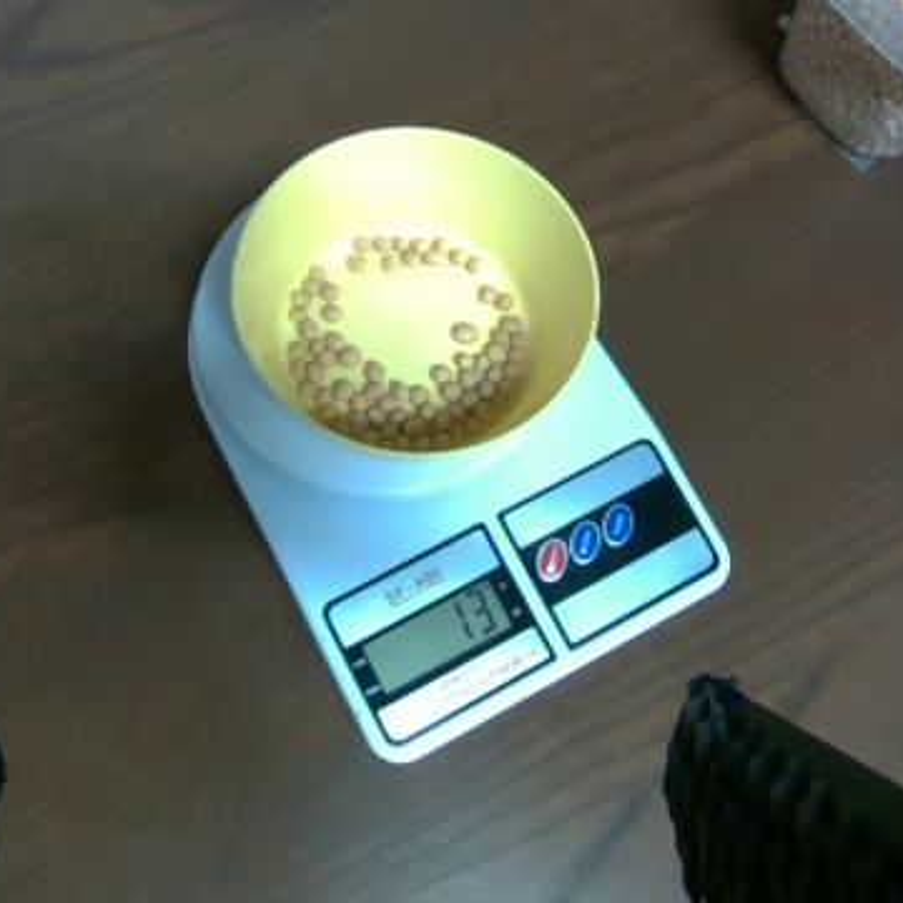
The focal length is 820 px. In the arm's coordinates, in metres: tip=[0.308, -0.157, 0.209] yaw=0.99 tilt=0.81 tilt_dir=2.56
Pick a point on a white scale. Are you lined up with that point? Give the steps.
White scale: at (482, 565)
Where the gripper would land, going straight down: (330, 751)
Error right in the image ≈ 0.055 m
Error up in the image ≈ 0.065 m
Image right, in the arm's axes = (cos(yaw), sin(yaw)) = (cos(0.99), sin(0.99)) = (0.549, 0.836)
Image up, in the arm's axes = (-sin(yaw), cos(yaw)) = (-0.836, 0.549)
Move = error right × image right + error up × image up = 0.055 × (0.549, 0.836) + 0.065 × (-0.836, 0.549) = (-0.024, 0.082) m
Target = tip + move = (0.308, -0.157) + (-0.024, 0.082) = (0.284, -0.075) m
Distance to move = √((-0.024)² + 0.082²) = 0.085 m
Lined up (within 0.02 m)? 0.085 ≥ 0.02, so no
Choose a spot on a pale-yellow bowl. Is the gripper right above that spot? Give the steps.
Pale-yellow bowl: at (420, 184)
Where the gripper would land, going straight down: (330, 751)
Error right in the image ≈ 0.029 m
Error up in the image ≈ 0.194 m
Image right, in the arm's axes = (cos(yaw), sin(yaw)) = (cos(0.99), sin(0.99)) = (0.549, 0.836)
Image up, in the arm's axes = (-sin(yaw), cos(yaw)) = (-0.836, 0.549)
Move = error right × image right + error up × image up = 0.029 × (0.549, 0.836) + 0.194 × (-0.836, 0.549) = (-0.146, 0.131) m
Target = tip + move = (0.308, -0.157) + (-0.146, 0.131) = (0.162, -0.026) m
Distance to move = √((-0.146)² + 0.131²) = 0.196 m
Lined up (within 0.02 m)? 0.196 ≥ 0.02, so no
